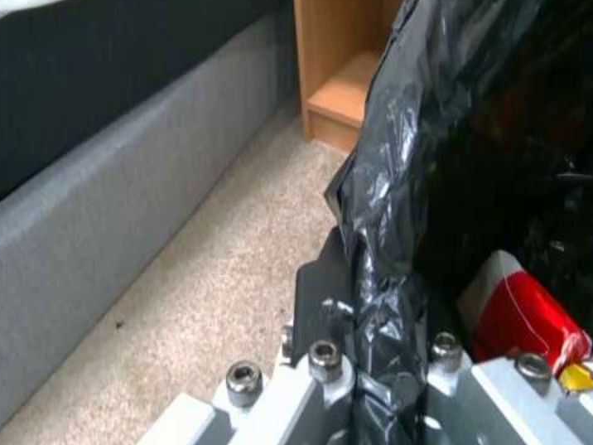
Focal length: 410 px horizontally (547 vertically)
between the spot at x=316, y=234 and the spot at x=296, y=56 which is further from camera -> That's the spot at x=296, y=56.
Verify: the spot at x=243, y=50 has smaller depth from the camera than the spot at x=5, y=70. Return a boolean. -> false
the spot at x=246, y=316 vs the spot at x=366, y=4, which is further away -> That's the spot at x=366, y=4.
